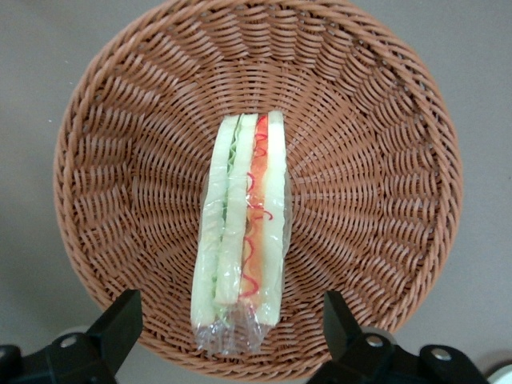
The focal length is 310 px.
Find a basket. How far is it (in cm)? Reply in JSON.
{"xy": [384, 160], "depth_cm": 25.4}
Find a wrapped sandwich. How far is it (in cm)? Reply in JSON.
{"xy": [242, 232], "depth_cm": 17.8}
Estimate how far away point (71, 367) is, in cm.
9.0
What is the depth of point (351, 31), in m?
0.20
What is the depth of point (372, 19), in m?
0.20
